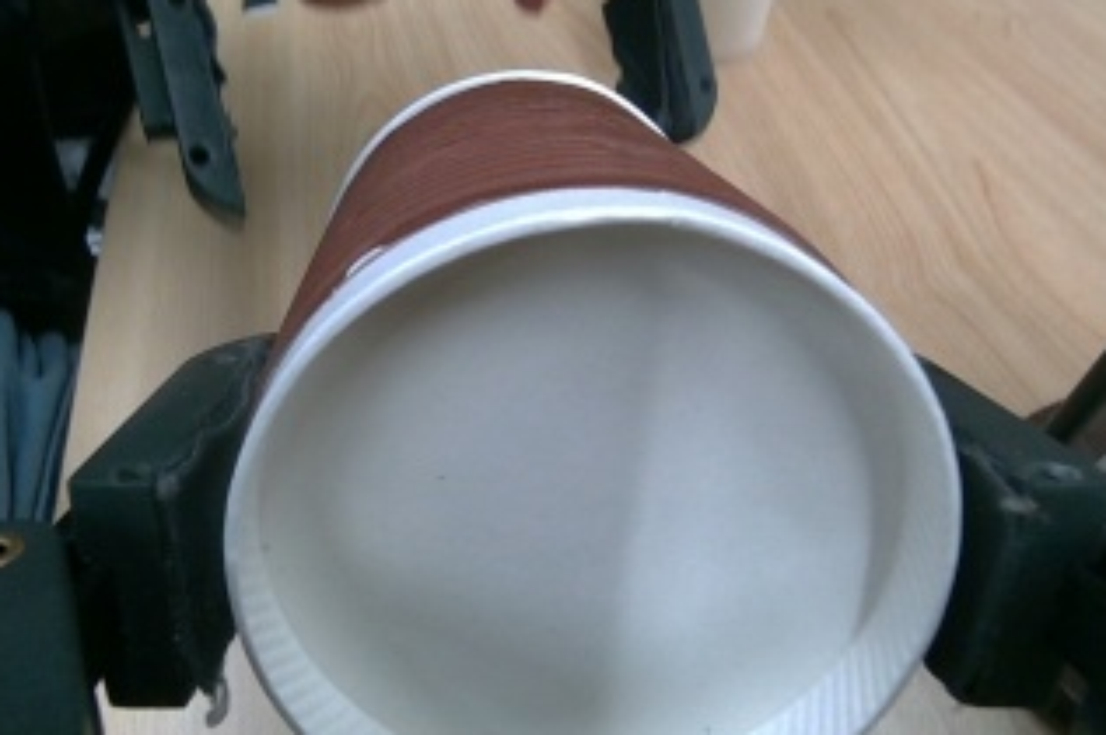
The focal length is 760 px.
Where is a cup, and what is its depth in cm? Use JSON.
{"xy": [586, 449], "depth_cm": 6.8}
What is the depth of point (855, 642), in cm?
7.3
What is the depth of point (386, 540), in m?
0.070
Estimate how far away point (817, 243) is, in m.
0.275
